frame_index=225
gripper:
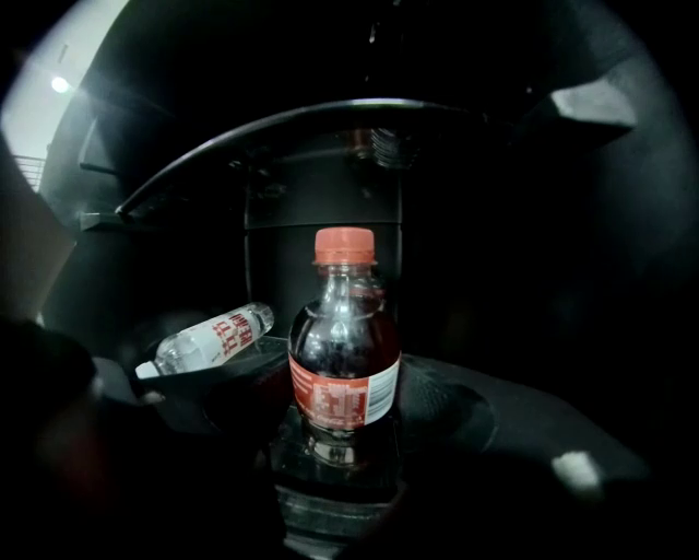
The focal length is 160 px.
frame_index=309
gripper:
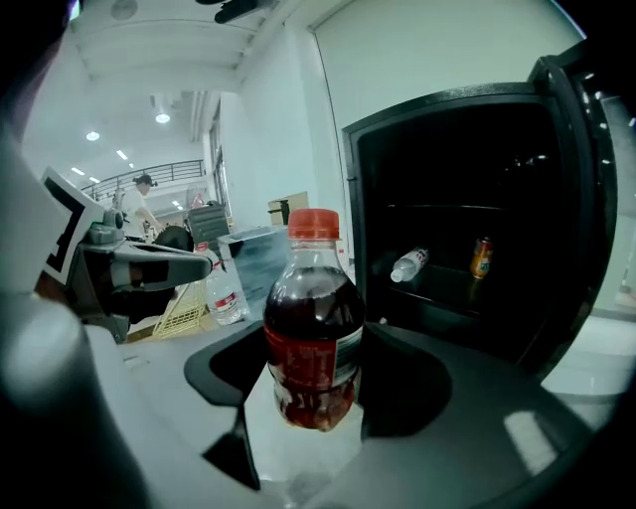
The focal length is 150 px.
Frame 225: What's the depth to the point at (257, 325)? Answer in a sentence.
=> It's about 26.7 centimeters away.
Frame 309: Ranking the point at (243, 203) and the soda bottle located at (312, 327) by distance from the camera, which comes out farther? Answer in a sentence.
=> I'd go with the point at (243, 203).
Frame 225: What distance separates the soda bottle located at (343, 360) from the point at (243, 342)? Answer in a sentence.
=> The distance is about 24.6 centimeters.
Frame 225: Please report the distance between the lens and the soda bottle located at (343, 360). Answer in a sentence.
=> Its depth is about 6.2 centimeters.
